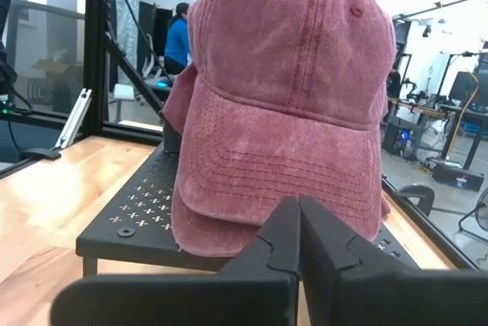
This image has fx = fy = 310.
What's the planar correction from the current tool axis to the hat at (274,110)? No need to be exact. Use a full sentence. To aim the arm at the hat at (274,110), jog it 0.01 m left and 0.02 m up.
Distance of the hat at (274,110) from the lens? No need to be exact. Use a full sentence. The hat at (274,110) has a depth from the camera of 0.17 m.
